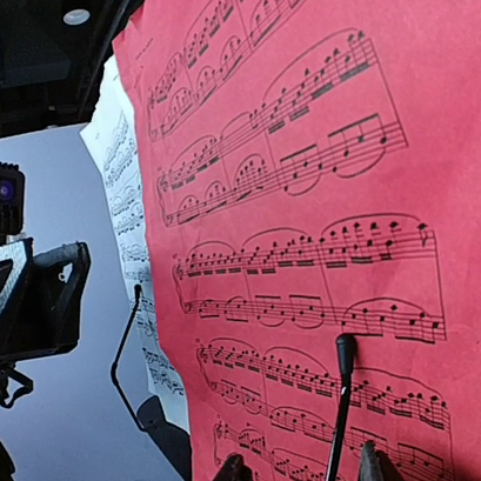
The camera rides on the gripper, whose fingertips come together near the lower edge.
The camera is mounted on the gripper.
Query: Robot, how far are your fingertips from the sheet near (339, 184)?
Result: ~0.076 meters.
